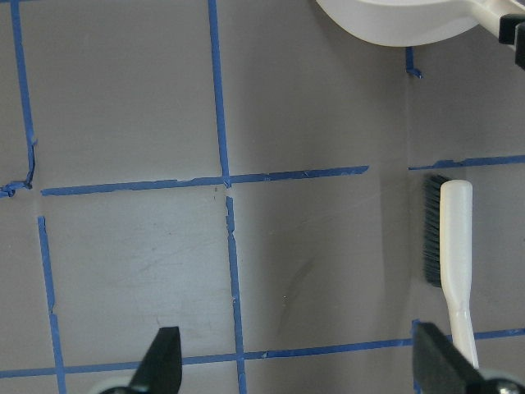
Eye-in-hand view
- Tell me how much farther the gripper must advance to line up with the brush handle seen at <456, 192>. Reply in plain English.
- 29.9 cm or so.
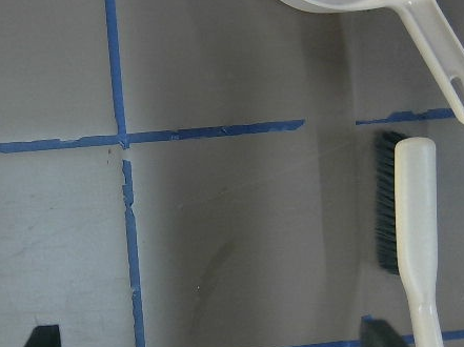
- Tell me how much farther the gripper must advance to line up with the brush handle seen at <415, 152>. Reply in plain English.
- 30.1 cm or so.
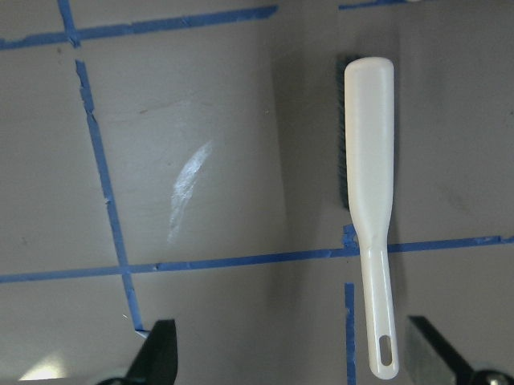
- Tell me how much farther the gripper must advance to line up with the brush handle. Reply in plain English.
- 14.3 cm or so.
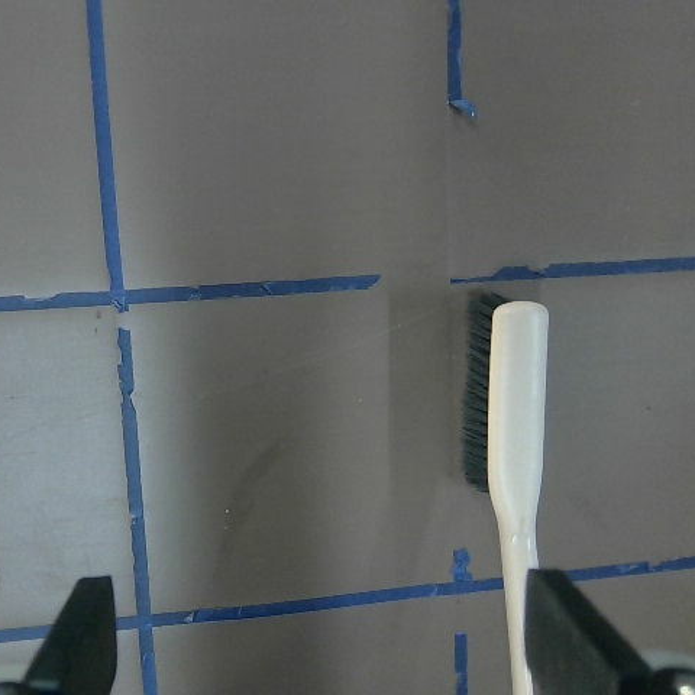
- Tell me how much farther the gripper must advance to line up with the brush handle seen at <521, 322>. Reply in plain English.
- 29.4 cm or so.
